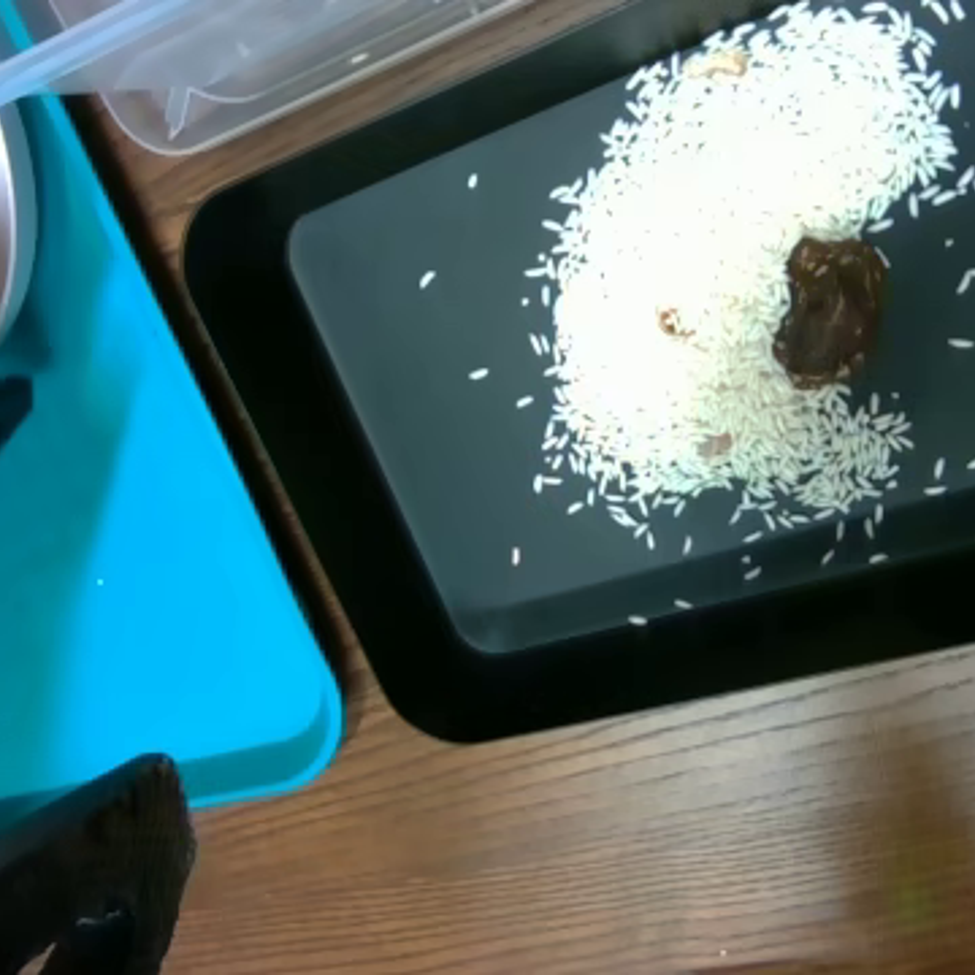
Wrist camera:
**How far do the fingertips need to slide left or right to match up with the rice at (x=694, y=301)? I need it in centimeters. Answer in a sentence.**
Centering the tool tip on the rice at (x=694, y=301) calls for a sideways translation of 2.6 cm to the right.

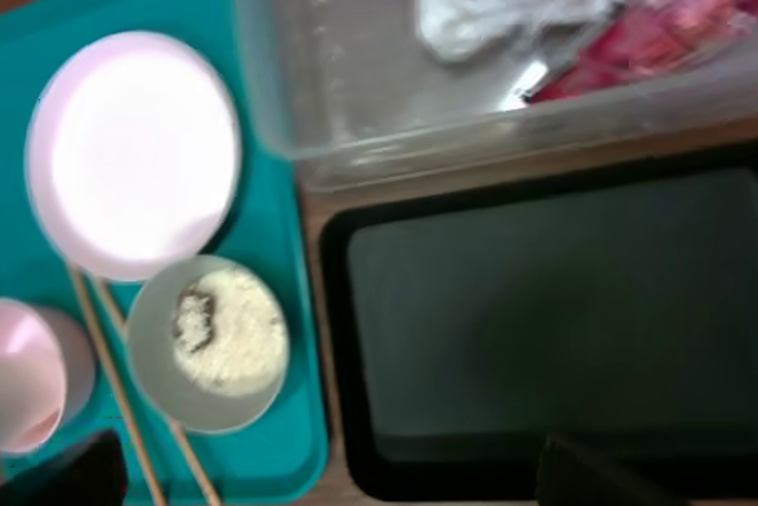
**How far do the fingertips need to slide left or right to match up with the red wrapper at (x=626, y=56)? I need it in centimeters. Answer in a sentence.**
Centering the tool tip on the red wrapper at (x=626, y=56) calls for a sideways translation of 16.7 cm to the right.

